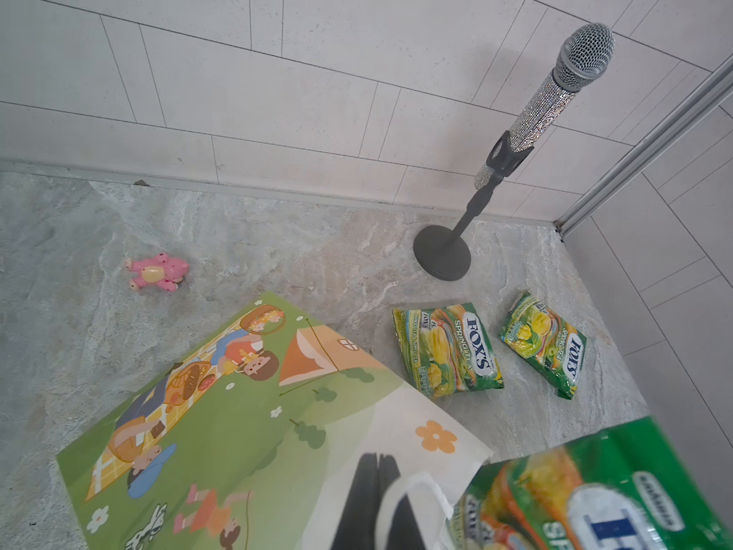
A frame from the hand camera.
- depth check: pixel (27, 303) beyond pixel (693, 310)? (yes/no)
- No
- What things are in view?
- In view are a microphone on a black stand, a small pink figure, three green and yellow Fox's packets, an illustrated sheet with cartoon people, and part of a gripper.
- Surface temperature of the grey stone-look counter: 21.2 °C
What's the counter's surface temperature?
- The counter's surface temperature is 21.2 °C.
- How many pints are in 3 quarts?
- There are 6 pints in 3 quarts.
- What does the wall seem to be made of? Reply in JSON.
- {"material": "tile"}
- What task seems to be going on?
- The gripper seems to be handling a green candy packet, perhaps picking it up or placing it near the others.
